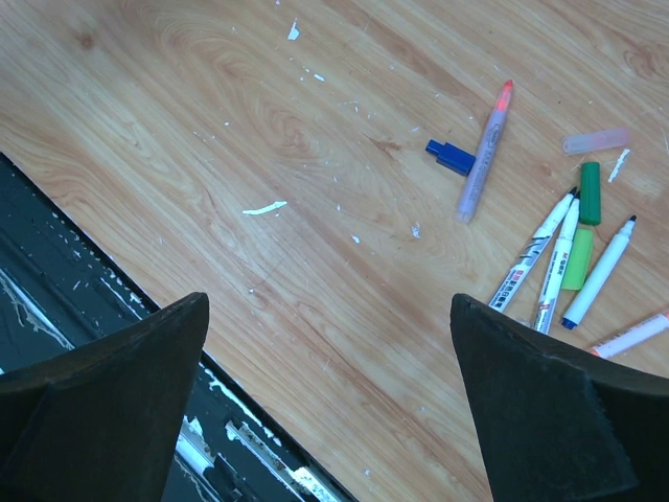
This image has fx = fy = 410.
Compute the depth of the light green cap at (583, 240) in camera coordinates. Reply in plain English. Somewhere near 267 mm.
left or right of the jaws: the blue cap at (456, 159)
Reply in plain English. I'd say right.
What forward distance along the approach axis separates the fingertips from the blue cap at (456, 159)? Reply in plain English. Roughly 145 mm ahead of the tips.
